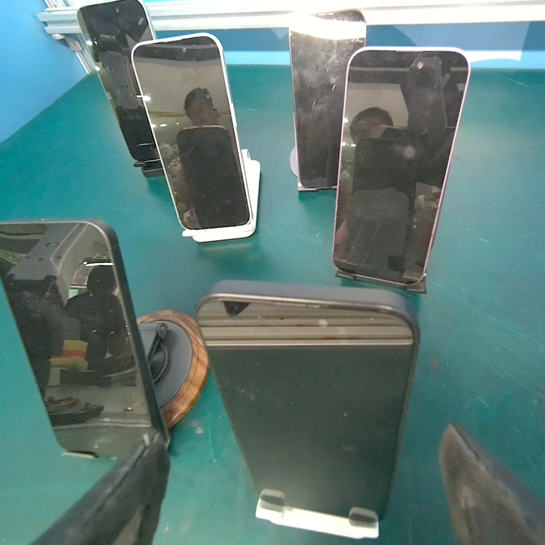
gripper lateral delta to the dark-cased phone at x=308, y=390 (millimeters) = right: 5
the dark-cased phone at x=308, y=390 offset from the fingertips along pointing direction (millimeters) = 24
